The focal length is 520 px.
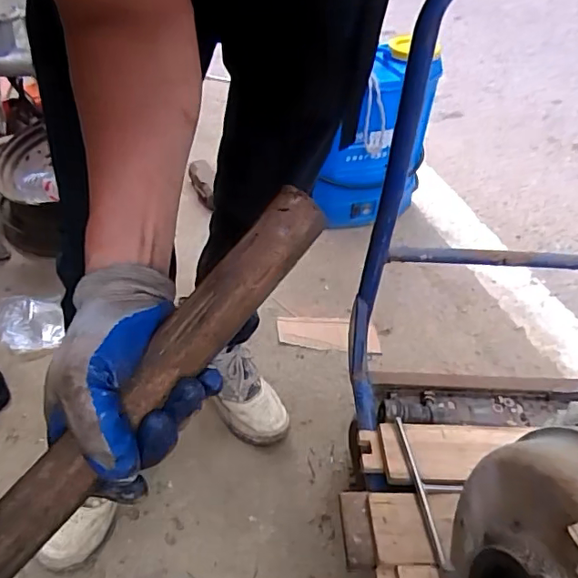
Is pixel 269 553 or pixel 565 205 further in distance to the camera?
pixel 565 205

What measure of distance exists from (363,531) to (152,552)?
1.262ft

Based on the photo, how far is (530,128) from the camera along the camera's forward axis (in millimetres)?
1951

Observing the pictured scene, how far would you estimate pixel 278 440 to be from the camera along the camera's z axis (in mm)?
996

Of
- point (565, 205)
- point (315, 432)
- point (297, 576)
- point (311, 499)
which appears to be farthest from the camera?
point (565, 205)

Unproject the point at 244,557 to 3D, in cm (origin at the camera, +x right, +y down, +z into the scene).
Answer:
(-7.1, 42.3, 82.6)

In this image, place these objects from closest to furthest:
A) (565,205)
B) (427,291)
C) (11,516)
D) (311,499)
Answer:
(11,516), (311,499), (427,291), (565,205)

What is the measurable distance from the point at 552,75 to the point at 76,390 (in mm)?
2450

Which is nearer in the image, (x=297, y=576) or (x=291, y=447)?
(x=297, y=576)

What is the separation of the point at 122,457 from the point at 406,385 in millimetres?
574

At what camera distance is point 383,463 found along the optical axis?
670mm

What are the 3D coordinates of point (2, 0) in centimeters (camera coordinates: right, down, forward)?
(-50.2, -50.5, 88.9)

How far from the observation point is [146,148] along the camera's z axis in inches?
13.80

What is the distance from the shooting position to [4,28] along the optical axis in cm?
90.8

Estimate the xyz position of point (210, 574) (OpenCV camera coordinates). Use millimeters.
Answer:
(-120, 436, 798)

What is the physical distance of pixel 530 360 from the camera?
119.3 centimetres

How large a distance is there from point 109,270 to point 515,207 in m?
1.498

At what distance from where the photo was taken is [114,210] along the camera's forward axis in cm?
34.0

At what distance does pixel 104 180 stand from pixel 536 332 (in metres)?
1.170

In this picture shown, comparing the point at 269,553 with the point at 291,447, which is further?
the point at 291,447

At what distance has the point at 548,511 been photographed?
33.2 centimetres

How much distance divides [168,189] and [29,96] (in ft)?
3.892

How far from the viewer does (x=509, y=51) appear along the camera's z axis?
2.298 meters
